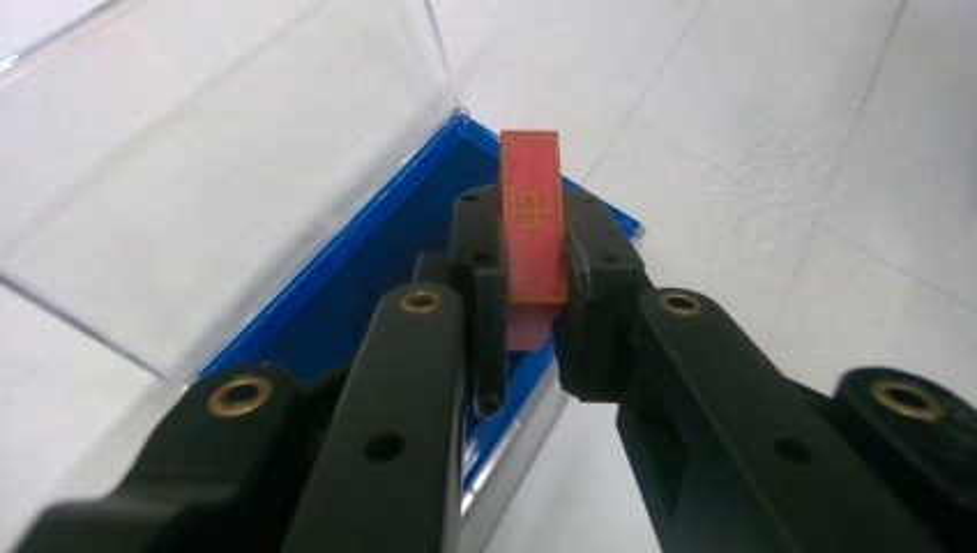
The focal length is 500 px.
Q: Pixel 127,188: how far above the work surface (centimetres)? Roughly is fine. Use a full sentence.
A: Pixel 127,188 is 0 centimeters above the work surface.
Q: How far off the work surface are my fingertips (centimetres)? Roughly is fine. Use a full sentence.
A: The tool tip's height over the work surface is 7 centimeters.
